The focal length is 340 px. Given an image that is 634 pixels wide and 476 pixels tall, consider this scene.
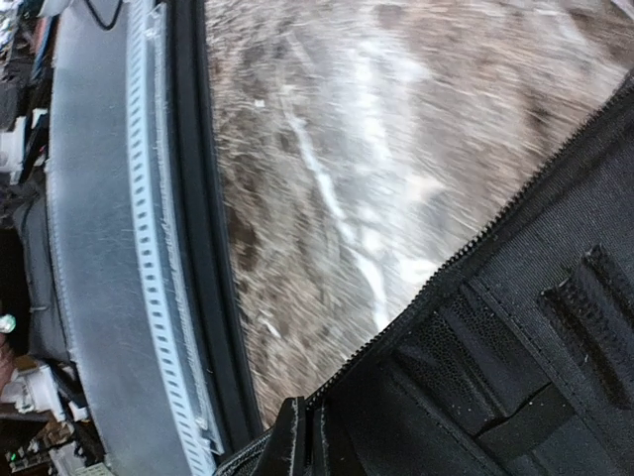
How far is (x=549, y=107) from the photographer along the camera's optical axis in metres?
0.102

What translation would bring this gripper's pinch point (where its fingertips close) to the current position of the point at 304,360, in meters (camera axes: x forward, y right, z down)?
(0.090, -0.002, 0.017)

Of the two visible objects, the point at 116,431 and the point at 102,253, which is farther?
the point at 116,431

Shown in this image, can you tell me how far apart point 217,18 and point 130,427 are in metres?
0.482

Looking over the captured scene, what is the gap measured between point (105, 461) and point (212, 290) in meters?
0.606

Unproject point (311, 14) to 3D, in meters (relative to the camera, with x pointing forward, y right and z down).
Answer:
(0.160, 0.002, -0.124)

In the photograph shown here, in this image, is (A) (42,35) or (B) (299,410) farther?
(A) (42,35)

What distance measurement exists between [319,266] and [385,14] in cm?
13.1

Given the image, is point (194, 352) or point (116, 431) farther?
point (116, 431)

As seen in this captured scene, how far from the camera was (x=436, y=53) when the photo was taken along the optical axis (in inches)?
4.94

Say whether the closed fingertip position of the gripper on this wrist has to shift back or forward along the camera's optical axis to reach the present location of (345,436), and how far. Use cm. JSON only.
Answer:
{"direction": "back", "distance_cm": 2.3}

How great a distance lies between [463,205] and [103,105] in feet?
1.246

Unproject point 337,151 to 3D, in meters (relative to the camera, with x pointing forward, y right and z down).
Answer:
(0.160, 0.014, -0.042)

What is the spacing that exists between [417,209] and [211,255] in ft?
0.462

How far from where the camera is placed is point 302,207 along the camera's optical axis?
175 millimetres

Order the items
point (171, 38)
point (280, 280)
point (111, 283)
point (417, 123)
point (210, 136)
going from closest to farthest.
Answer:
1. point (417, 123)
2. point (280, 280)
3. point (210, 136)
4. point (171, 38)
5. point (111, 283)

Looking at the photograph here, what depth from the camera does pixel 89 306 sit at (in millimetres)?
392

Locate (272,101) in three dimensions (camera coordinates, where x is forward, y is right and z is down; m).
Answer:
(0.180, -0.020, -0.077)

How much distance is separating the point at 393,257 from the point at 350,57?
0.099 meters

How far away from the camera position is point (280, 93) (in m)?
0.177

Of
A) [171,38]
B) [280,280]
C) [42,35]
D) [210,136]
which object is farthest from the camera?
[42,35]

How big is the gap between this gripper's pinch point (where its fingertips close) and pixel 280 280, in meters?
0.100

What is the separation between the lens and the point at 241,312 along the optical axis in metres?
0.210

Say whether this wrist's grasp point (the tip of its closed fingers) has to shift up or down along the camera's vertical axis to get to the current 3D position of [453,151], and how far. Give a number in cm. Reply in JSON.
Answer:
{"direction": "up", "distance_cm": 8.8}

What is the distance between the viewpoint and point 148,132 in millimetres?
258

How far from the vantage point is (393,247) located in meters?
0.148

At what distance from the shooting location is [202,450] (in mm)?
262
